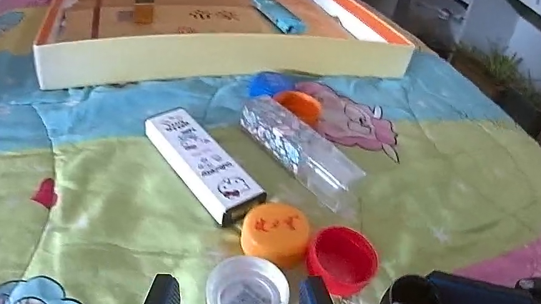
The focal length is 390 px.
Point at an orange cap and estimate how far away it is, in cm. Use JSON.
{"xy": [275, 230], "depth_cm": 16.1}
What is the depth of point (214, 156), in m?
0.19
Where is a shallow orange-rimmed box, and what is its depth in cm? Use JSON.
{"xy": [355, 40], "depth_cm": 27.7}
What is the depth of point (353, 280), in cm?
15.6
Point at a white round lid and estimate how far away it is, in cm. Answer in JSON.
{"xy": [247, 291], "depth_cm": 15.1}
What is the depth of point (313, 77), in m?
0.29
